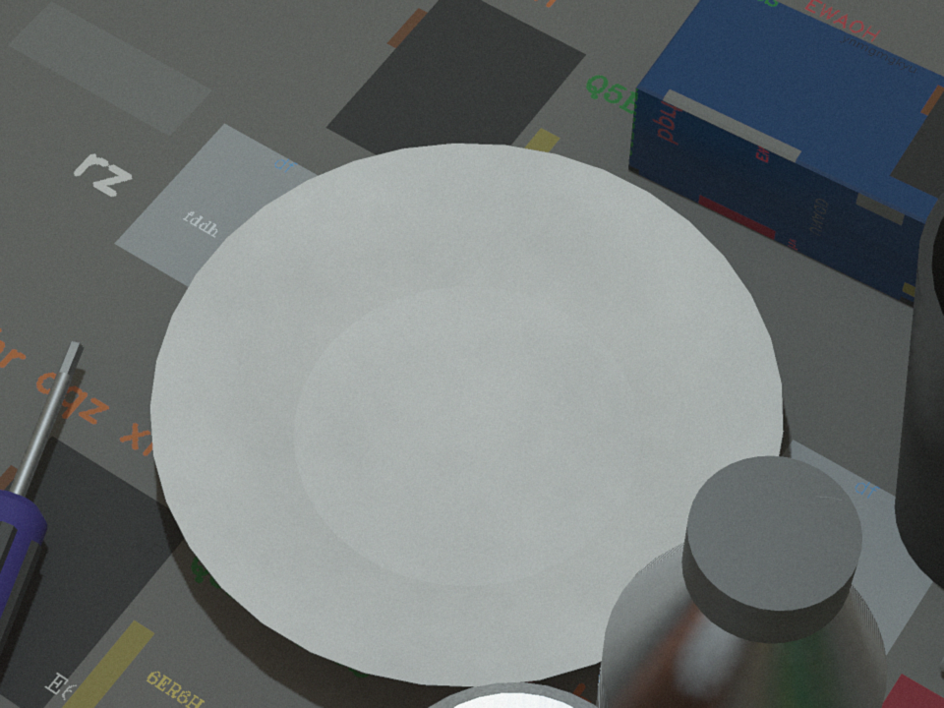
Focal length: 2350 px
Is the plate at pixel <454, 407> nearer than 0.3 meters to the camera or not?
no
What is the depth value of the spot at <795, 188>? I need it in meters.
0.621
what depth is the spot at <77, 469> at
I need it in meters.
0.607
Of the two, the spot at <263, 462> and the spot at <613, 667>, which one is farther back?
spot at <263, 462>
